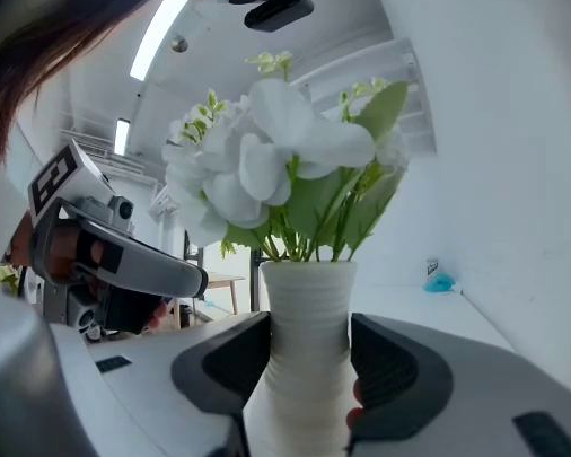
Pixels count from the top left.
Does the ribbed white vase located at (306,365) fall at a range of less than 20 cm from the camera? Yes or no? Yes
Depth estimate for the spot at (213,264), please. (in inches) Roughly 94.6 in
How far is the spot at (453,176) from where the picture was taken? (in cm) Roughly 51.8 cm
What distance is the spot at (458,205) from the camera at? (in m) Roughly 0.493 m
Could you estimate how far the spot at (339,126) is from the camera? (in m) Roughly 0.068 m
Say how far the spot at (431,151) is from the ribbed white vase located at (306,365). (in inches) Roughly 44.7 in
